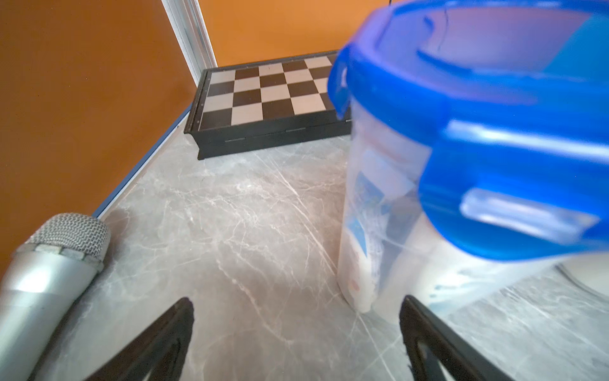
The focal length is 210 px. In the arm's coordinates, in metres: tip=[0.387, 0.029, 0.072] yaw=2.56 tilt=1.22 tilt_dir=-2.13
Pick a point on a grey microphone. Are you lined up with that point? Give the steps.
Grey microphone: pixel (58, 261)
Where the gripper would land if it went straight down: (302, 336)
Error right in the image ≈ -0.165 m
Error up in the image ≈ 0.036 m
Image right, in the arm's axes = (cos(yaw), sin(yaw)) = (cos(2.56), sin(2.56)) = (-0.836, 0.549)
Image up, in the arm's axes = (-sin(yaw), cos(yaw)) = (-0.549, -0.836)
Move = error right * image right + error up * image up = -0.165 * (-0.836, 0.549) + 0.036 * (-0.549, -0.836) = (0.118, -0.121) m
Goal = tip + move = (0.387, 0.029) + (0.118, -0.121) = (0.505, -0.092) m
Length of the move = sqrt(0.118^2 + (-0.121)^2) = 0.169 m
Lined up (within 0.02 m)? 0.169 >= 0.02, so no
